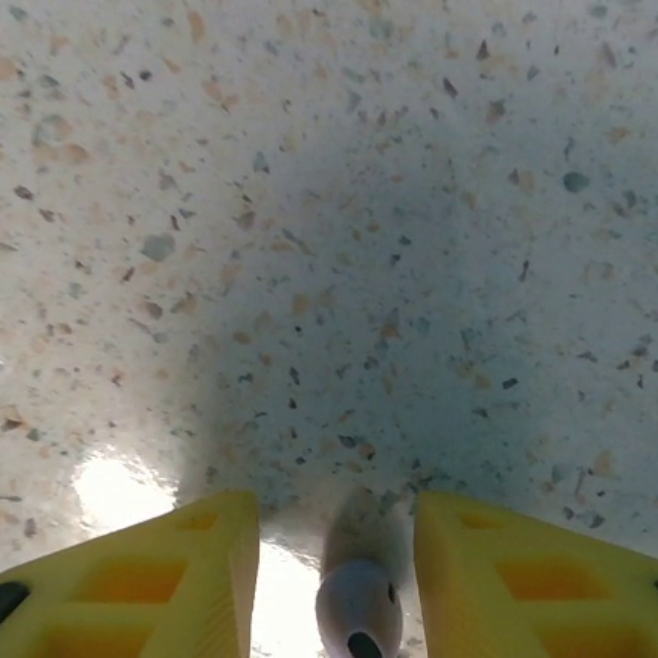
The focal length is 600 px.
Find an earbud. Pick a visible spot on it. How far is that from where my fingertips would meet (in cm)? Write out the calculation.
Where the fingertips would meet: pixel (334, 519), depth ~ 9.3 cm
Earbud: pixel (359, 611), depth ~ 8.8 cm
Ahead = object depth - fingertip depth = 8.8 - 9.3 = -0.5 cm
Right of the fingertips ~ 0.4 cm
Down from the fingertips ~ 1.2 cm
Distance = sqrt(ahead**2 + right**2 + down**2) = sqrt((-0.5)**2 + 0.4**2 + 1.2**2) = 1.4 cm
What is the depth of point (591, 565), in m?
0.07
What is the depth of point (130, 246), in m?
0.09
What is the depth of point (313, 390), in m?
0.09
